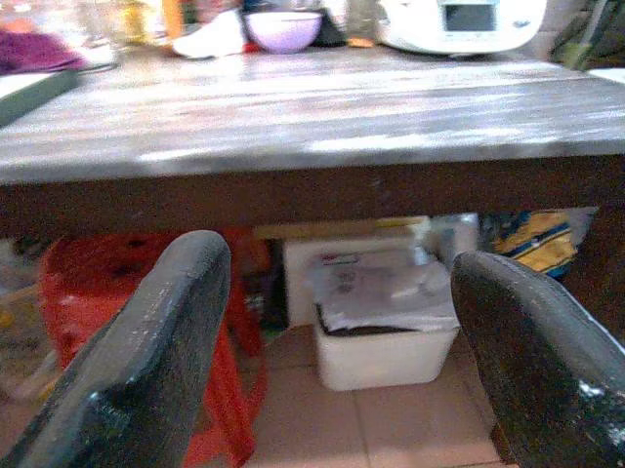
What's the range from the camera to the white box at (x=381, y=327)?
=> 817 millimeters or so.
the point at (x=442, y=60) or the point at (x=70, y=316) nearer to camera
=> It's the point at (x=70, y=316).
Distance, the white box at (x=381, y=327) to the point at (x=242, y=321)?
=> ~323 millimeters
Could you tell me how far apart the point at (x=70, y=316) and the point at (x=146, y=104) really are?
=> About 328 millimeters apart.
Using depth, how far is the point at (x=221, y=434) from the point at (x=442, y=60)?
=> Around 787 millimeters, point to point.
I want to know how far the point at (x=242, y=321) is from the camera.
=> Around 924 millimeters.
